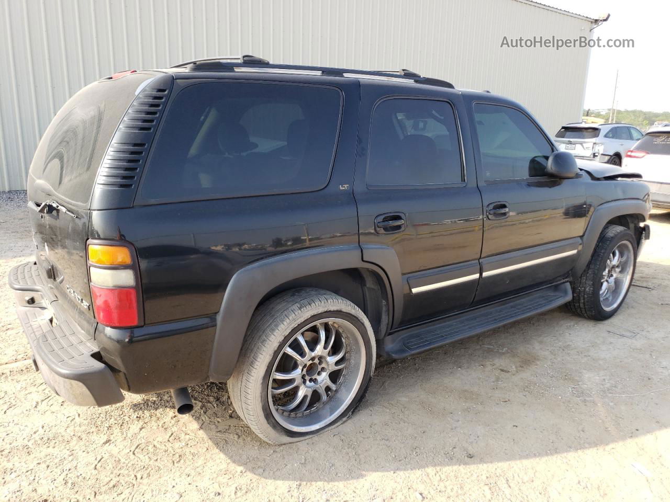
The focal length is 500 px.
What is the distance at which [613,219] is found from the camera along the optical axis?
4445 millimetres

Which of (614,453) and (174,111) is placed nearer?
(174,111)

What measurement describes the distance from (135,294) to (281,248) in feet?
2.20

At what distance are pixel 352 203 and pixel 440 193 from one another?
2.25ft

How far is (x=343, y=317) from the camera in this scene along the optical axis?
2586 mm

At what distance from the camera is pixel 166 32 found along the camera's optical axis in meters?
8.80

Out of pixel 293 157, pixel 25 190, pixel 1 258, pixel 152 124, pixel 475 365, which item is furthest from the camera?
pixel 25 190

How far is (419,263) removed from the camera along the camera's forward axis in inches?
114

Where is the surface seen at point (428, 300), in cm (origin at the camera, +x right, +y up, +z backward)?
(58, -31, -306)

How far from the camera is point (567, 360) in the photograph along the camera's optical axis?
362 cm

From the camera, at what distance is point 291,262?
2336 mm

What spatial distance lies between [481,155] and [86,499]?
290cm

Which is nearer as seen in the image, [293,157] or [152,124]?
[152,124]

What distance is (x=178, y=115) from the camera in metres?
2.14

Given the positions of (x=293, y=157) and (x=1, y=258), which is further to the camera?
(x=1, y=258)

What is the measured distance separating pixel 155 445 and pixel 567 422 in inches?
89.7

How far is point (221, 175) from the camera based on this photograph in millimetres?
2236

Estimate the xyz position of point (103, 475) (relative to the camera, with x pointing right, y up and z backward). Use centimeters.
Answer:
(-109, -106, -233)

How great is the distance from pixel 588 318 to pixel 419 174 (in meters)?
2.44

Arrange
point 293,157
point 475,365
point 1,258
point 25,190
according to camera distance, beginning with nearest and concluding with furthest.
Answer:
point 293,157 → point 475,365 → point 1,258 → point 25,190

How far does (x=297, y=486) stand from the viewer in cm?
231

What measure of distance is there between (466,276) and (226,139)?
1755mm

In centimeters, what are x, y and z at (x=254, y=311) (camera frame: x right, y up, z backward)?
(-39, -30, -244)
